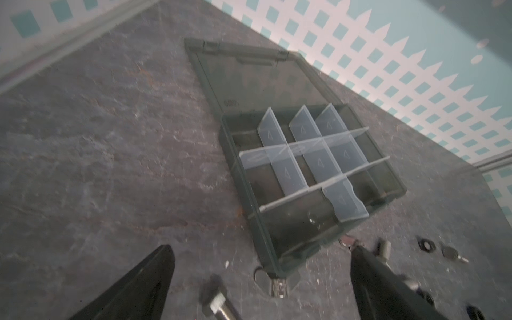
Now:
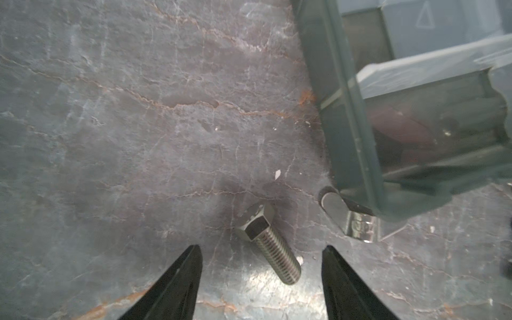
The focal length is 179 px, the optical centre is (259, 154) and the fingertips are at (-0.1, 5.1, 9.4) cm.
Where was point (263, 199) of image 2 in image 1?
[219, 284]
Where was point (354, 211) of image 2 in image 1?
[273, 279]
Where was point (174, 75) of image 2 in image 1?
[158, 208]
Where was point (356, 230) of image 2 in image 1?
[275, 291]
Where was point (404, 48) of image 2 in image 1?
[283, 184]
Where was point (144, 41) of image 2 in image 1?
[139, 189]
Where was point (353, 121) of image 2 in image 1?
[261, 228]
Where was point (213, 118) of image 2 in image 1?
[184, 233]
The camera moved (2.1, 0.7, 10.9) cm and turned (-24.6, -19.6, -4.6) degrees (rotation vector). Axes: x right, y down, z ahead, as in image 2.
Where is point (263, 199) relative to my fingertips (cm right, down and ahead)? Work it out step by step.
Match in image 1: (219, 284)
Lens distortion: small, but non-square pixels can throw off triangulation
Depth ≈ 12.8 cm
Right of the camera ≈ 0.3 cm
Down from the camera ≈ 3.0 cm
Offset = (right, down, depth) − fingertips = (0.3, 3.0, 12.8) − (-0.1, 5.1, 9.4) = (0.4, -2.1, 3.4) cm
Is that point where the fingertips would close? no
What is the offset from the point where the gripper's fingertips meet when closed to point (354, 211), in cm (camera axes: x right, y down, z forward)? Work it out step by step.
Match in image 1: (273, 279)
Lens distortion: small
Corrected for the turn = (273, 279) rotated by (24.6, 19.6, 4.6) degrees = (325, 194)
Disparity in x = 325 − 354 = -29 px
Pixels from centre = 325 − 259 = 66 px
Depth = (focal length × move right − pixels from centre × move ahead) ÷ disparity = (179 × 2.1 − 66 × 10.9) ÷ (-29) = (375.9 − 719.4) ÷ (-29) = -343.5 ÷ (-29) = 11.8 cm
Right of the camera ≈ 6.3 cm
Down from the camera ≈ 3.5 cm
Offset = (right, down, depth) − fingertips = (6.3, 3.5, 11.8) − (-0.1, 5.1, 9.4) = (6.4, -1.6, 2.4) cm
Is that point where the fingertips would close? no
